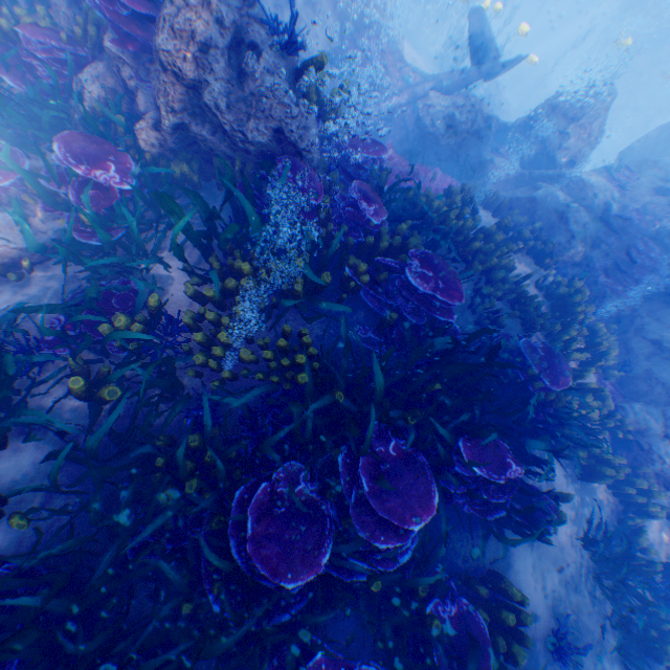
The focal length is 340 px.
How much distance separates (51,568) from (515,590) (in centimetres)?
538

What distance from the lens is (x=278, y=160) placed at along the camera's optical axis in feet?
15.4

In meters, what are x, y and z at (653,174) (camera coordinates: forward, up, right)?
(12.66, 6.07, 12.04)

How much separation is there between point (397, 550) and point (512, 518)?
187 centimetres

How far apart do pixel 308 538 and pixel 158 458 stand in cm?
186

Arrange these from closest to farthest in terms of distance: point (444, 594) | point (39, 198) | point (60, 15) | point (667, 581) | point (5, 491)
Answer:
point (5, 491), point (444, 594), point (39, 198), point (60, 15), point (667, 581)

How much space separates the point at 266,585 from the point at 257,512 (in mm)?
778

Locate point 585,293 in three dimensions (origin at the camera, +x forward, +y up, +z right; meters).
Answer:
(7.83, 0.97, 5.86)

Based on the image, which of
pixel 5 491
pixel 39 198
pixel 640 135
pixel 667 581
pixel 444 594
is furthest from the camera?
pixel 640 135

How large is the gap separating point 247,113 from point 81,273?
129 inches

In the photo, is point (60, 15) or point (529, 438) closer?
point (529, 438)

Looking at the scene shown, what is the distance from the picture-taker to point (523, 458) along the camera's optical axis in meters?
5.36

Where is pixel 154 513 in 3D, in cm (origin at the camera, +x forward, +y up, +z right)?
(371, -198, -200)

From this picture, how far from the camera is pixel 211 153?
531 cm

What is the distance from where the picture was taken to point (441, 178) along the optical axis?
34.9 ft

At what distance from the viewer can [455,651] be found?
3631 millimetres

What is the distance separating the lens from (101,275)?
15.8 feet

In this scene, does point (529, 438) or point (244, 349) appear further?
point (529, 438)

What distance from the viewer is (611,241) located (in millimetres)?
10000

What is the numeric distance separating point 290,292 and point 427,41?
32776mm

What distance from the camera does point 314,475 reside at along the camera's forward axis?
4164mm

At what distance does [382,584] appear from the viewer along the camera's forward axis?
13.6 ft

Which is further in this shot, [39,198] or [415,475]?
[39,198]
